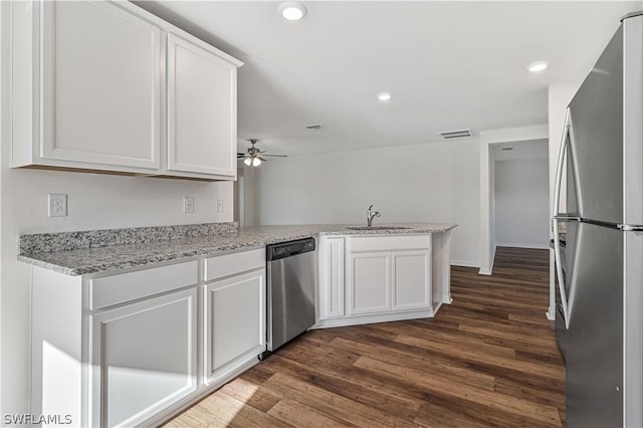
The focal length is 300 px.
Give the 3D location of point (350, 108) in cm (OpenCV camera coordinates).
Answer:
(35, -130, 362)

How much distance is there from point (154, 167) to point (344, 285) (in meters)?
1.85

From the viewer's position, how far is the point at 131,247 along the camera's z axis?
1.72 meters

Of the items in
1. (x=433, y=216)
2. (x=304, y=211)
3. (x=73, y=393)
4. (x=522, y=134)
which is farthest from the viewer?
(x=304, y=211)

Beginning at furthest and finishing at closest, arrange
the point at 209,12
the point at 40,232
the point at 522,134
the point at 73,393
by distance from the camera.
the point at 522,134, the point at 209,12, the point at 40,232, the point at 73,393

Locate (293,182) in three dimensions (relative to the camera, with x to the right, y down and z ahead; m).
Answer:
(-0.70, -0.80, 7.48)

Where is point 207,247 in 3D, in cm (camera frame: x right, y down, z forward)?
(-67, 20, 173)

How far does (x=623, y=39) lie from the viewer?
0.79m

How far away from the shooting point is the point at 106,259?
1.32m

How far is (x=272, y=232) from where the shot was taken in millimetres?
2648

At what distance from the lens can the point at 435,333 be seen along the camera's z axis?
266cm

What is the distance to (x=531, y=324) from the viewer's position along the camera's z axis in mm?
2848

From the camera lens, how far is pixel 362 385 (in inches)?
73.6

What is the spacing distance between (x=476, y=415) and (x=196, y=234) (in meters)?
2.15

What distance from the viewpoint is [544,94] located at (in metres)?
3.14

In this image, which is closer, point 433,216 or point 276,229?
point 276,229

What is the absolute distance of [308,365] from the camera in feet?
6.95

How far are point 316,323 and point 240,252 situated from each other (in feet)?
4.01

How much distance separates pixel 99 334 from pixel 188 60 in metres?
1.61

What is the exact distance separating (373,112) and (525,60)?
1.71 metres

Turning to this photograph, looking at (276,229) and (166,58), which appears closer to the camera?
(166,58)

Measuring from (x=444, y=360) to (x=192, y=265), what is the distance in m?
1.89

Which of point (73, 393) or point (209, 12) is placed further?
point (209, 12)
